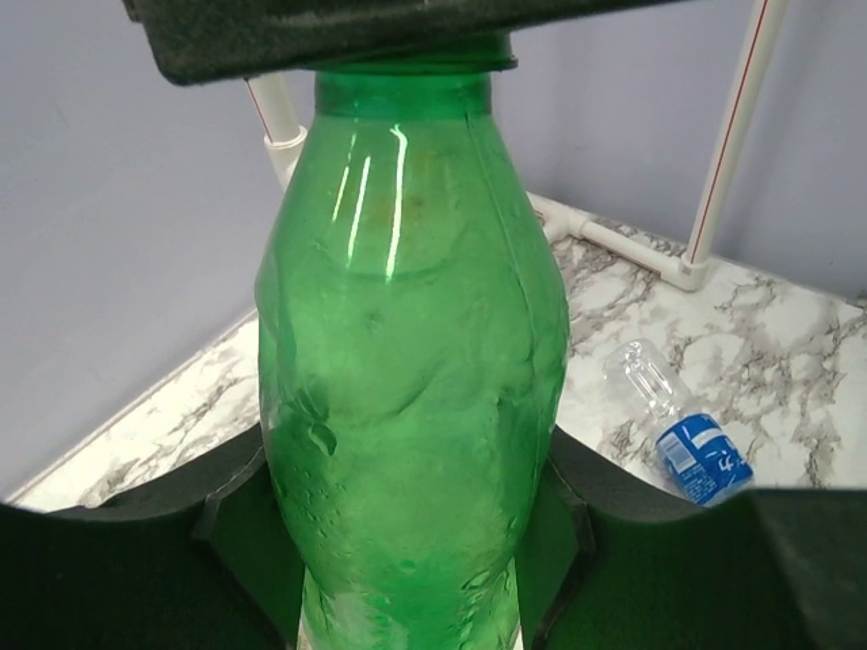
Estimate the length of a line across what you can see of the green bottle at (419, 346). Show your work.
Actual span ≈ 5.1 cm
Edges: (258, 352), (566, 341)
Apparent span = √((566 - 258)² + (352 - 341)²) = 308 px
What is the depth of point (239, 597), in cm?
8.0
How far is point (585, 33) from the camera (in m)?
0.685
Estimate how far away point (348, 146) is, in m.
0.070
